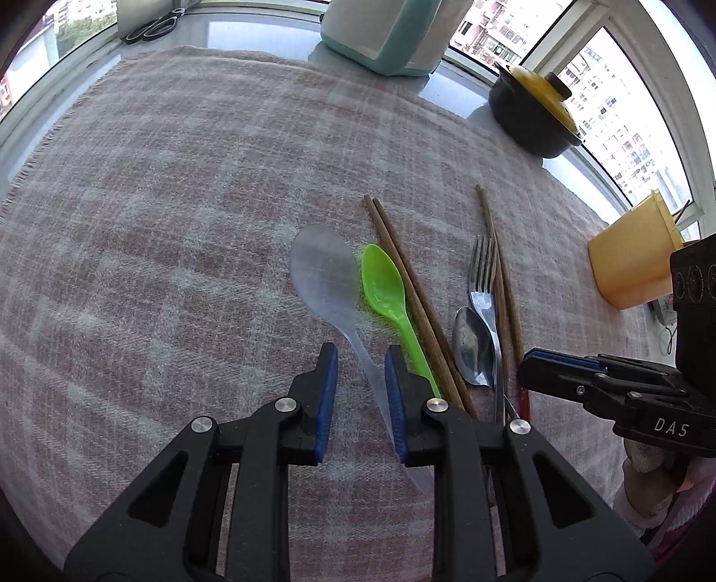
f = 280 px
> Give the depth of the pink-and-grey checked woven cloth at 179,187 relative to the camera.
5.3 in
> In this photo, does the yellow lid at 534,82 lie less than 5 in from the point the shot was taken from?
no
> Which lies at a shorter distance from the camera: the point at 504,429 or the point at 317,509?
the point at 504,429
> the point at 184,412 vs the point at 187,179, which is further away
the point at 187,179
> From this vantage point, how far off is the point at 521,204?
9.6 in
> What distance separates the point at 254,130 from the camera?
6.6 in
